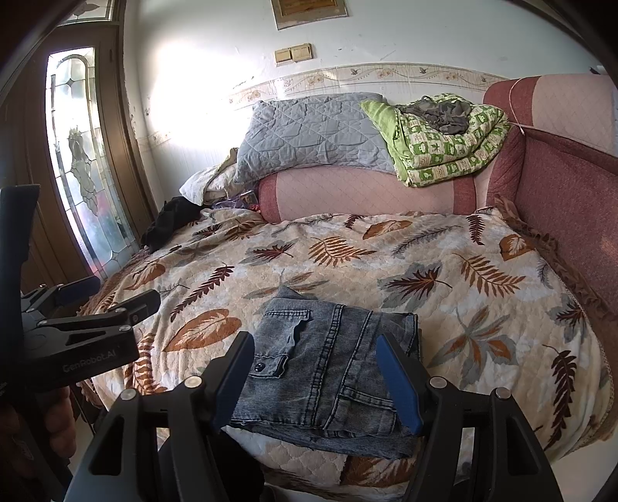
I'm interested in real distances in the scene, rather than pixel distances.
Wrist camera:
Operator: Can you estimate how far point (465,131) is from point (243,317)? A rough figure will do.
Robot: roughly 80 cm
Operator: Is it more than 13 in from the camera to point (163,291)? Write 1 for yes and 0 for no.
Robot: 1
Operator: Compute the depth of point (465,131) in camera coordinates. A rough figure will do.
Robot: roughly 52 cm
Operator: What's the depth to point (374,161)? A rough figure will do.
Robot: roughly 69 cm
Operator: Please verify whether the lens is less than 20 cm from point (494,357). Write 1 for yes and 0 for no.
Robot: 0
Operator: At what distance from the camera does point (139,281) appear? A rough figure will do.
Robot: roughly 60 cm
